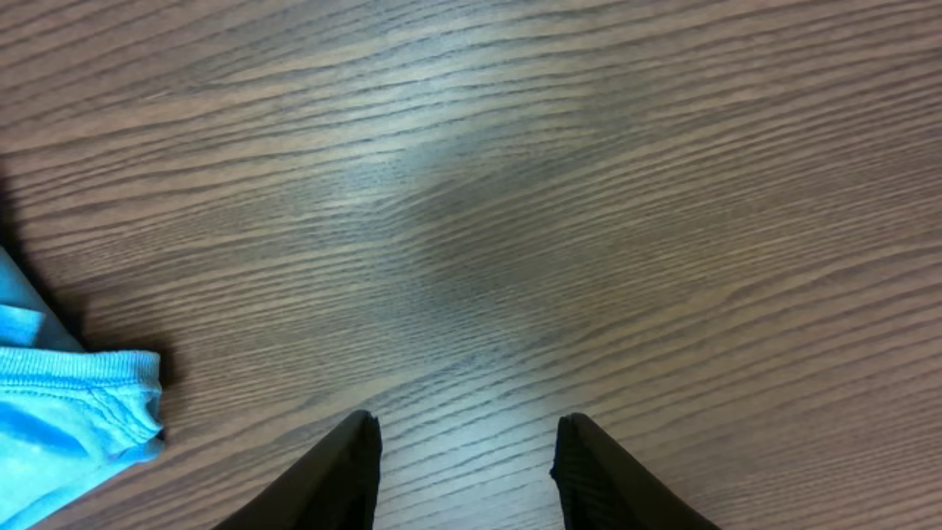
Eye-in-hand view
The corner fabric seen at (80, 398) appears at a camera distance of 9 in.
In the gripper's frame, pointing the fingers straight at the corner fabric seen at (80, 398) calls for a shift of 7 in to the left and 3 in down.
